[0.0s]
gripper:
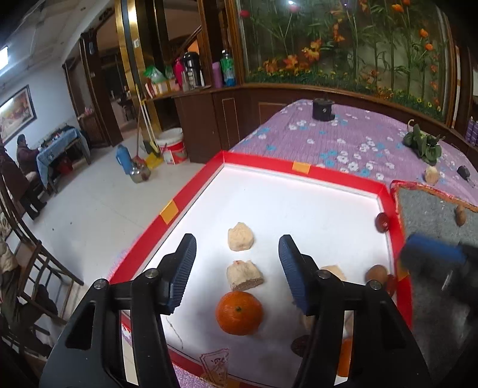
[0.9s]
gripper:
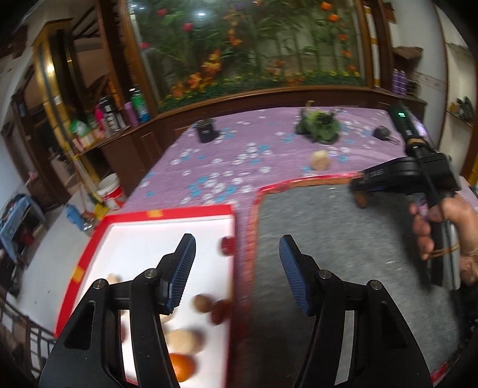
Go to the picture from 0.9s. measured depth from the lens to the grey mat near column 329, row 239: 21 centimetres
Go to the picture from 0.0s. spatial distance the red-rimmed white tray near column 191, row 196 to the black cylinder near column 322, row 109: 45 centimetres
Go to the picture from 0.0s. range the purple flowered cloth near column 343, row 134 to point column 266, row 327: 45 centimetres
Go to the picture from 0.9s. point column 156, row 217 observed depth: 29 centimetres
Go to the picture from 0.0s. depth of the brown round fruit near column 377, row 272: 12 centimetres
